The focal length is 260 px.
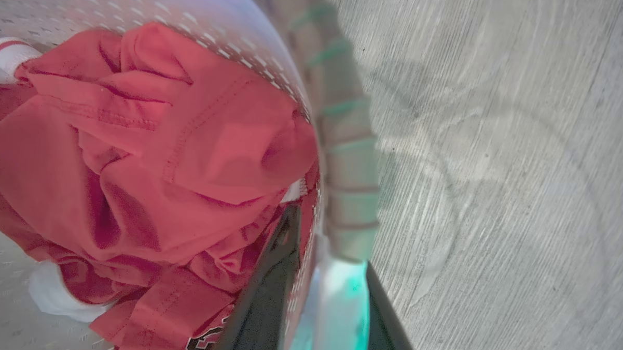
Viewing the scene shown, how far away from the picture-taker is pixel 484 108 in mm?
173

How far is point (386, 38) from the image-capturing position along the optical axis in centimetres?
17.5

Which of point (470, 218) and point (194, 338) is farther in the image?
point (470, 218)

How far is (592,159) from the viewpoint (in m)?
0.167

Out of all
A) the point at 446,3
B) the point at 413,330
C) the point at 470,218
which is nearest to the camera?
the point at 446,3

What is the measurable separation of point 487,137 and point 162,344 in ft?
0.828

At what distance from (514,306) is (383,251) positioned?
109 mm

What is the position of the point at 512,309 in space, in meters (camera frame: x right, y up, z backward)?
(0.154, -0.104, -0.193)

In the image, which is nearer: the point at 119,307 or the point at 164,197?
the point at 164,197

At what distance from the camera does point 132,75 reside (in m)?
0.123

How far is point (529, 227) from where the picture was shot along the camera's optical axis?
181mm

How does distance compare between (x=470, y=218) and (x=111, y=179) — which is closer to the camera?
(x=111, y=179)

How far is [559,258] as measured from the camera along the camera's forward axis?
0.182 m

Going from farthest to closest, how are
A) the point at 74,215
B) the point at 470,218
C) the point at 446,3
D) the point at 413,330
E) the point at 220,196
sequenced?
the point at 413,330, the point at 470,218, the point at 446,3, the point at 74,215, the point at 220,196

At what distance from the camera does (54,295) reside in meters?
0.163

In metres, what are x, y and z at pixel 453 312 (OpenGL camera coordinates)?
(0.112, -0.108, -0.201)

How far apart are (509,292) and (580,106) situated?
0.465 feet

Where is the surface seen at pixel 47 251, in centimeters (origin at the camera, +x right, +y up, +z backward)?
(-17.9, -5.2, -16.5)

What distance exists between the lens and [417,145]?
0.184 metres

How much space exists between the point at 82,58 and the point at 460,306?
30.1 cm

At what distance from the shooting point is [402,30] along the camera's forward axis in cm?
17.2

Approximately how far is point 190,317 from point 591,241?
281mm

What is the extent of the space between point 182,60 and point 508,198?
0.221 metres
